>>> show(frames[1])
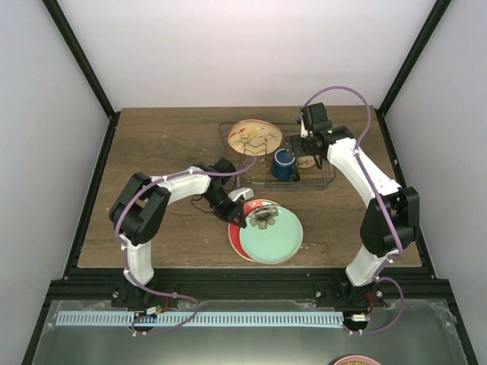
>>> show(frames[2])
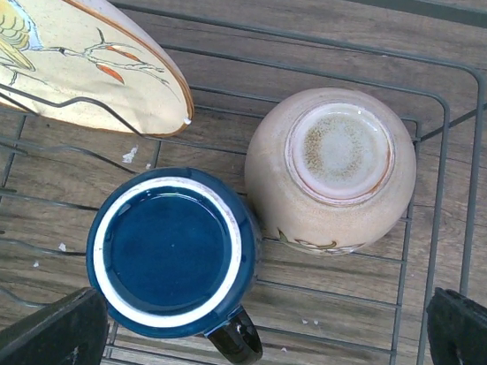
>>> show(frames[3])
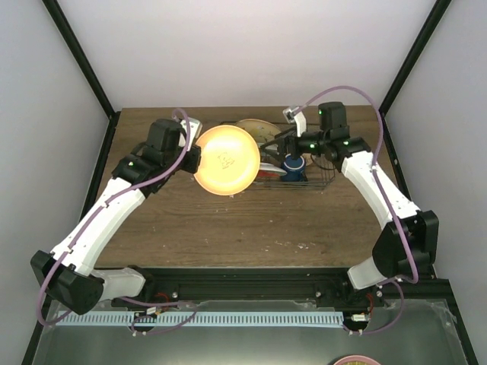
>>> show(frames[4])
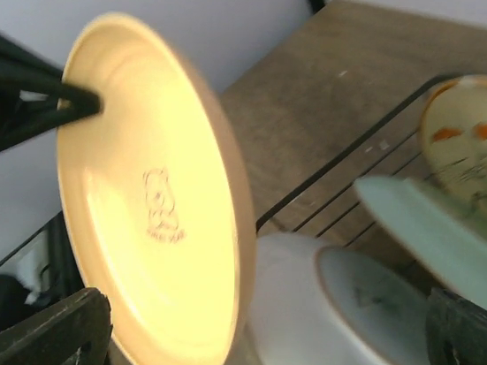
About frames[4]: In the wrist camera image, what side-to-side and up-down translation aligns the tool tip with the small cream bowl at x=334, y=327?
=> 3.8 cm right, 7.9 cm down
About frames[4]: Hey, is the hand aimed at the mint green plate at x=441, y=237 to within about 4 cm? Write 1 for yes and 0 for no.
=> 0
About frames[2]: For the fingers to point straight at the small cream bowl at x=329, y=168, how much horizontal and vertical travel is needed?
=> 3.4 cm right, 0.1 cm up
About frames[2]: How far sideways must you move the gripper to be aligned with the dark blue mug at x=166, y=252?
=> 4.7 cm left
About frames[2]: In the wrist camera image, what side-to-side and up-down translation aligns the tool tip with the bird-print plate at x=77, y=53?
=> 10.4 cm left, 5.8 cm up
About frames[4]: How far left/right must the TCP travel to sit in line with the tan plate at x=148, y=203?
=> 7.6 cm left
